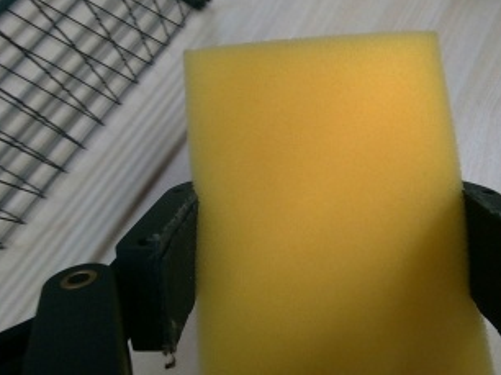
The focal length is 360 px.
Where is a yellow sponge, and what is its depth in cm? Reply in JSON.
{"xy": [333, 297], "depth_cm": 7.7}
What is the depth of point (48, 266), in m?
0.153
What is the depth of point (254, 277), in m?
0.079
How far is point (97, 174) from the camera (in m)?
0.164
